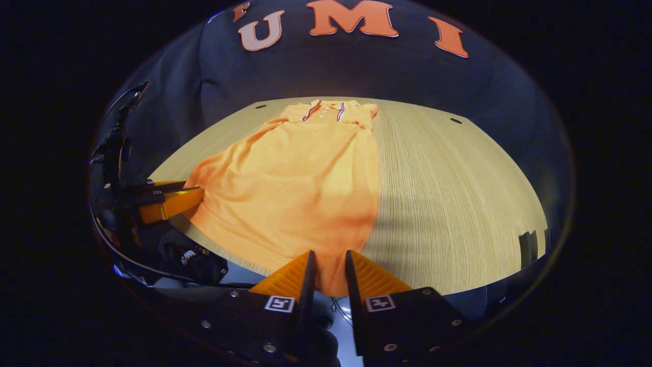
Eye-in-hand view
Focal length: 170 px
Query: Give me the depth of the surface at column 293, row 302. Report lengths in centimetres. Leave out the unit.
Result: 6
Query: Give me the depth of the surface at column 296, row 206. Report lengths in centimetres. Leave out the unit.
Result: 18
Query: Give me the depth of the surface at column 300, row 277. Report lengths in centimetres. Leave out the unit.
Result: 10
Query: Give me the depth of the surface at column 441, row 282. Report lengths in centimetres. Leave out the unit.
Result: 10
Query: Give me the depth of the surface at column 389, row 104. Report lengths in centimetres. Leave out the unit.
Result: 53
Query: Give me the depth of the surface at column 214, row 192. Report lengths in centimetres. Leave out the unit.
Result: 20
